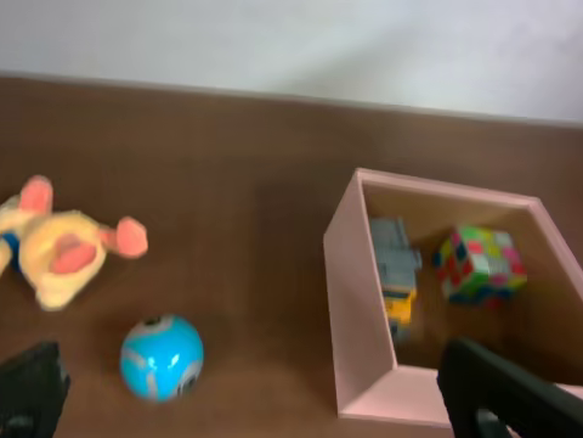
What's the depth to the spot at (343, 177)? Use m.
0.517 m.

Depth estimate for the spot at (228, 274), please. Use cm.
37.8 cm.

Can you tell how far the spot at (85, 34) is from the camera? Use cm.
49.0 cm.

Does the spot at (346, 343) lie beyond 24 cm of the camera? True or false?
True.

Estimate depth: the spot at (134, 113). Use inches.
19.9 in.

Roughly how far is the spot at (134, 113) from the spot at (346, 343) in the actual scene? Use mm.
394 mm.

